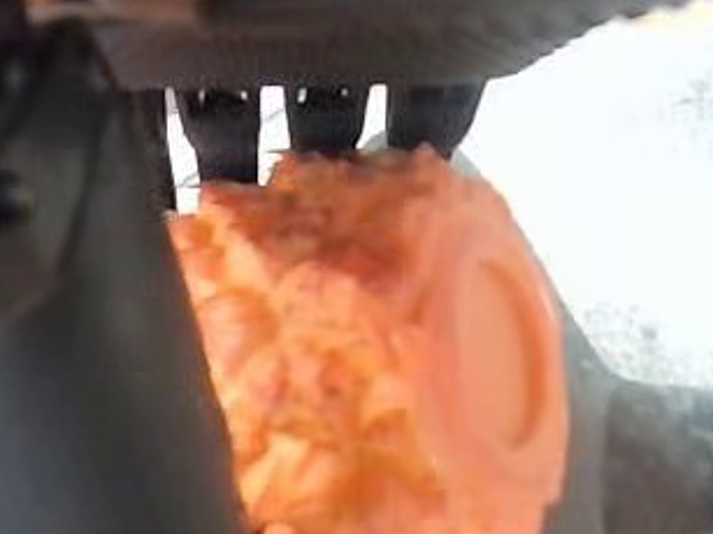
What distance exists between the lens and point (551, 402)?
4.55 inches

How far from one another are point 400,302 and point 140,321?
2.01 inches

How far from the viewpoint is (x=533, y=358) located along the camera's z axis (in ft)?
0.372

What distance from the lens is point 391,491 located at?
0.092 m

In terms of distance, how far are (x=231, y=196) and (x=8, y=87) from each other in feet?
0.208

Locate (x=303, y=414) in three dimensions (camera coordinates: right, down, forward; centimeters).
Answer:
(-0.7, 1.9, 9.0)

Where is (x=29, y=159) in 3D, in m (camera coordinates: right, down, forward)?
(-0.022, -0.007, 0.044)

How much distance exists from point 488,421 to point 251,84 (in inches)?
2.33

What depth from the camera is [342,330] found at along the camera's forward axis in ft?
0.308

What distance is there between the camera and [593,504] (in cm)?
12.3

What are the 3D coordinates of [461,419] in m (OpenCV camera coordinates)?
(0.014, 0.021, 0.099)

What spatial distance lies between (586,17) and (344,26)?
20mm

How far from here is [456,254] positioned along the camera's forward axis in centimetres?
10.5

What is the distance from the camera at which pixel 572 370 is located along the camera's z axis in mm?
175

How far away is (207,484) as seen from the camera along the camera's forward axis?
63 millimetres

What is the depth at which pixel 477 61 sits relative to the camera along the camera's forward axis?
0.071m
